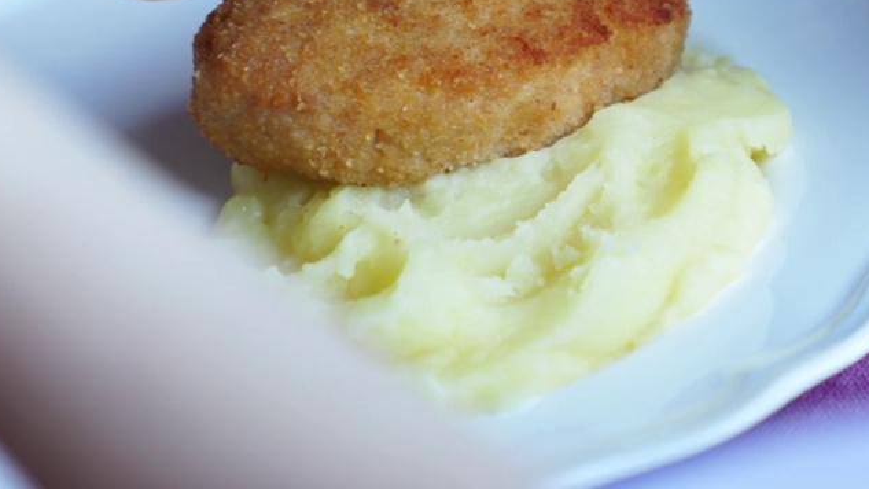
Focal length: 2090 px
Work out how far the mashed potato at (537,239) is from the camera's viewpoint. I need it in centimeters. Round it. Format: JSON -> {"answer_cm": 33}
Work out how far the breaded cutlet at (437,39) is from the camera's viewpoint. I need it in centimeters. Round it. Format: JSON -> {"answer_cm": 36}
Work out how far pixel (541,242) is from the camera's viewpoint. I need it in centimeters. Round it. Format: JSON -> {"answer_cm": 33}
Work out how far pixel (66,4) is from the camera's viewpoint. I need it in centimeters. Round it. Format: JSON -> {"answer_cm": 40}
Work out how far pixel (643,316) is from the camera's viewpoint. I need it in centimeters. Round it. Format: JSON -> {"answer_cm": 32}
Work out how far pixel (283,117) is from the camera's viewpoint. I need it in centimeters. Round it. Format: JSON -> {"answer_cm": 34}
